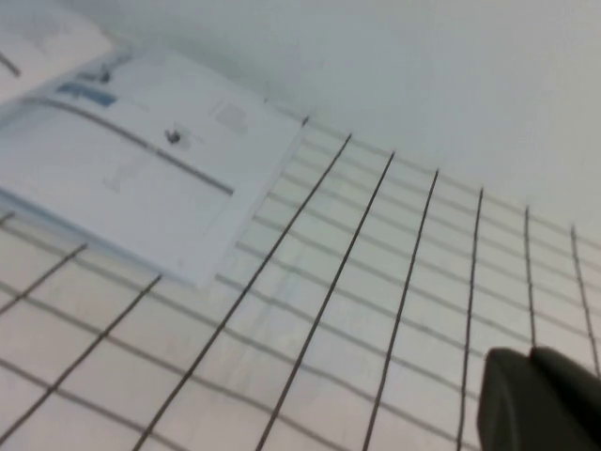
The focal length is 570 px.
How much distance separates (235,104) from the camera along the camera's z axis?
0.557 m

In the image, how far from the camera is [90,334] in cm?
30.5

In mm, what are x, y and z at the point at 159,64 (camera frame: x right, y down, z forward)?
(-137, -170, 561)

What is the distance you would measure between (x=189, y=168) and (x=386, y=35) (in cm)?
24.1

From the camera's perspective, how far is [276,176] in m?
0.495

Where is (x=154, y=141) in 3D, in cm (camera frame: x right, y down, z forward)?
(-11.4, -7.6, 45.1)

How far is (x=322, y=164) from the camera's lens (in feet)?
1.774

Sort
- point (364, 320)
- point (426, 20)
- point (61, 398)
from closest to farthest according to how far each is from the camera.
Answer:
1. point (61, 398)
2. point (364, 320)
3. point (426, 20)

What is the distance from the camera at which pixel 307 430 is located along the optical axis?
0.304 meters

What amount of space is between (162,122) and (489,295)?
30.3 cm

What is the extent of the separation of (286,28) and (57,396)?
42.5 cm

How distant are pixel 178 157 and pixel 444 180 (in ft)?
0.946

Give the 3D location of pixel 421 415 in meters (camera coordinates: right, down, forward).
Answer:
(0.072, 0.105, 0.338)

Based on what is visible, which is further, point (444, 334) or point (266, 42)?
point (266, 42)

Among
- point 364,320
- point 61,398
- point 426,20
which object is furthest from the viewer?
point 426,20

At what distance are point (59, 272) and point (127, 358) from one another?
0.071 metres

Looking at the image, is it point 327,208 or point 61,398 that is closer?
point 61,398

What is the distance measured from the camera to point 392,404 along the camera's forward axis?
1.107 ft

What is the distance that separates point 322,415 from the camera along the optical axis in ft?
1.031

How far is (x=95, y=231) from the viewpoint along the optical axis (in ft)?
1.160

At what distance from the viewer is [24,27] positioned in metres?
0.514

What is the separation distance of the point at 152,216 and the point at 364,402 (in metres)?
0.183
